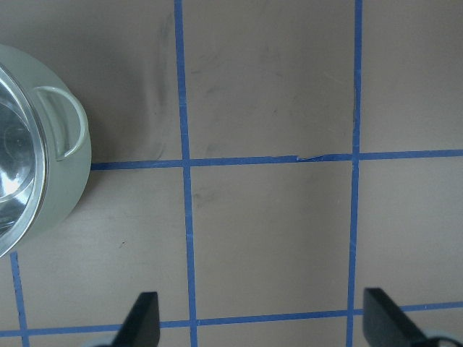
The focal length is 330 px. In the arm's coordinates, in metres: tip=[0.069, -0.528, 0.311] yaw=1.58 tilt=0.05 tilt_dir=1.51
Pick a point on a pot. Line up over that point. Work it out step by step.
Pot: pixel (45, 153)
Going straight down, the gripper lands at: (230, 193)
Offset right in the image ≈ -0.180 m
Offset up in the image ≈ 0.065 m
Image right, in the arm's axes = (cos(yaw), sin(yaw)) = (cos(1.58), sin(1.58)) = (-0.009, 1.000)
Image up, in the arm's axes = (-sin(yaw), cos(yaw)) = (-1.000, -0.009)
Move = offset right * image right + offset up * image up = -0.180 * (-0.009, 1.000) + 0.065 * (-1.000, -0.009) = (-0.063, -0.181) m
New position = tip + move = (0.069, -0.528) + (-0.063, -0.181) = (0.006, -0.709) m
Length of the move = sqrt((-0.063)^2 + (-0.181)^2) = 0.192 m
Lined up before moving (within 0.02 m)? 0.192 >= 0.02, so no
